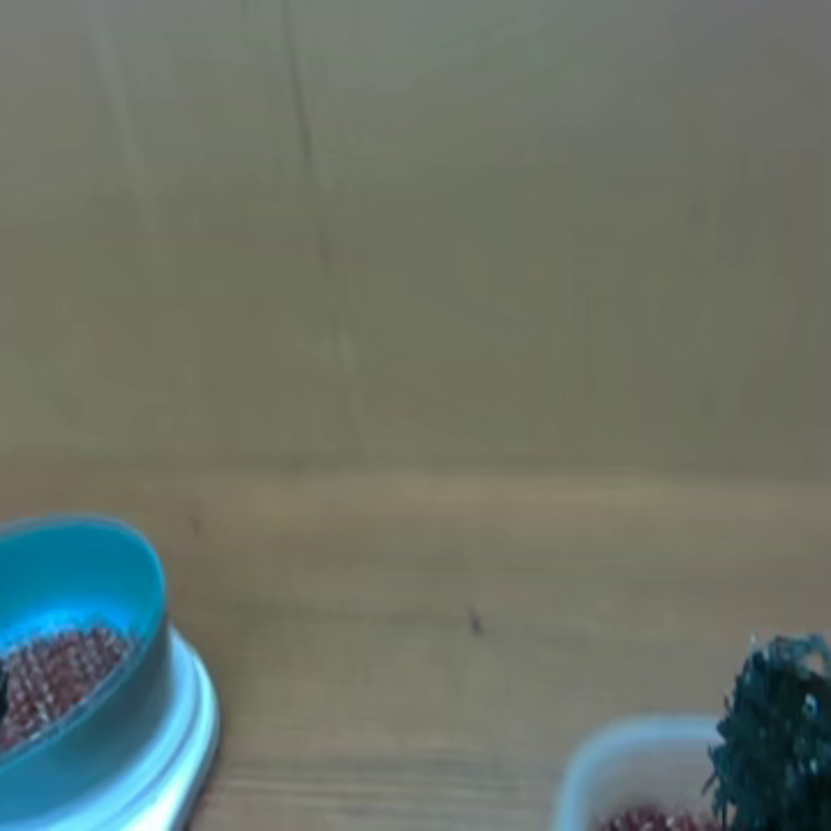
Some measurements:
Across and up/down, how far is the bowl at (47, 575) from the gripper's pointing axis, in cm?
Move the gripper 19.2 centimetres to the left and 19.7 centimetres down.
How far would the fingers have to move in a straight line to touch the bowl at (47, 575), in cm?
Something like 39.5 centimetres.
